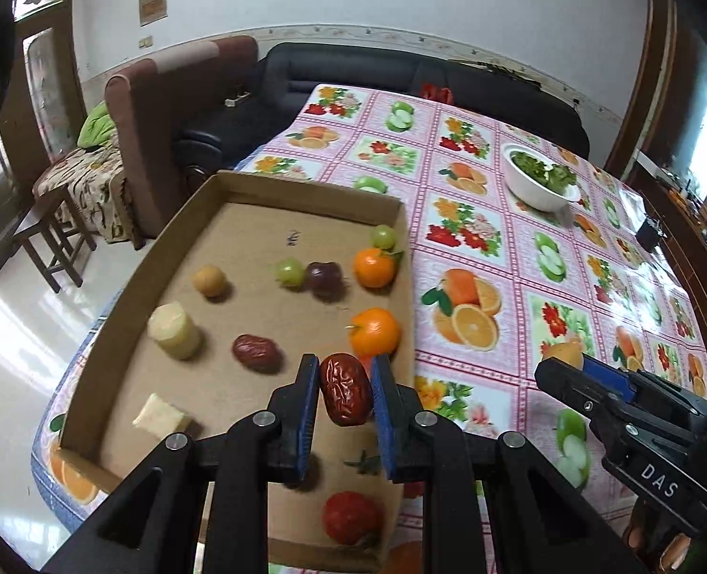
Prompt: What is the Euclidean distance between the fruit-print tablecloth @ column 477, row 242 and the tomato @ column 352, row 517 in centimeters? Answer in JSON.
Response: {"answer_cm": 29.5}

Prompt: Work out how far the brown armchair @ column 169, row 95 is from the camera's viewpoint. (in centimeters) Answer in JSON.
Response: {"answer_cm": 86.5}

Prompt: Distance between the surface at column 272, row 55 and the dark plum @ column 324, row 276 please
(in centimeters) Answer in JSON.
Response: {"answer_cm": 163.3}

